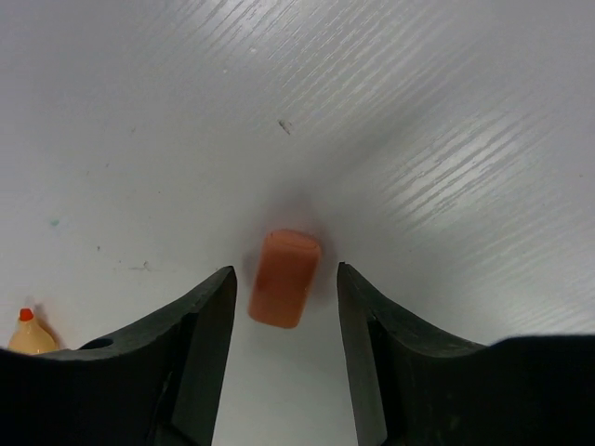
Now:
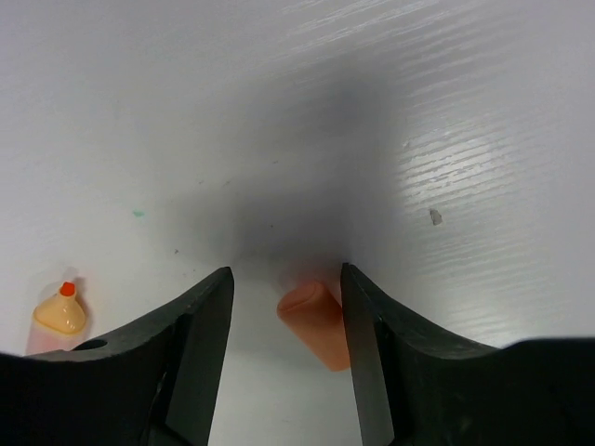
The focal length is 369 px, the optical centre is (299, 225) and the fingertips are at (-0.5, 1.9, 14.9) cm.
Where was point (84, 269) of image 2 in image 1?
[37, 294]
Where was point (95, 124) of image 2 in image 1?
out of view
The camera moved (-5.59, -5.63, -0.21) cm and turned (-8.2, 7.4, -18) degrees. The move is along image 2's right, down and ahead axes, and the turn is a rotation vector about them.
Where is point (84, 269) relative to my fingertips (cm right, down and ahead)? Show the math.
Match in image 1: (37, 294)
Lens distortion: small
With the camera's turn undone = (37, 294) rotated by (8.2, -7.4, 18) degrees = (-43, 145)
Shift in x = -43 - 84 = -127 px
Pixels from centre = -43 - 299 = -342 px
Depth = (focal length * move right - pixels from centre * move ahead) / shift = (369 * (-5.59) - (-342) * (-0.21)) / (-127) = (-2062.71 - 71.82) / (-127) = -2134.53 / (-127) = 16.8 cm
Right of the camera = (x - centre x) * depth / focal length = (84 - 299) * 16.8 / 369 = -9.8 cm
Down from the camera = (y - centre y) * depth / focal length = (269 - 225) * 16.8 / 369 = 2.0 cm
Offset = (right, down, depth) - fingertips = (-9.8, 2.0, 16.8) - (-0.5, 1.9, 14.9) = (-9.3, 0.1, 1.9) cm
If I closed now, would that point be between the fingertips? no
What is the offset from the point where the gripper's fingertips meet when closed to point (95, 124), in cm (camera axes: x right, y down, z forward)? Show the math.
Match in image 1: out of view, so can't triangulate
Estimated depth ~ 13.1 cm
Right of the camera = (x - centre x) * depth / focal length = (95 - 299) * 13.1 / 369 = -7.2 cm
Down from the camera = (y - centre y) * depth / focal length = (124 - 225) * 13.1 / 369 = -3.6 cm
Offset = (right, down, depth) - fingertips = (-7.2, -3.6, 13.1) - (-0.5, 1.9, 14.9) = (-6.7, -5.5, -1.8) cm
If I closed now, would that point be between the fingertips? no
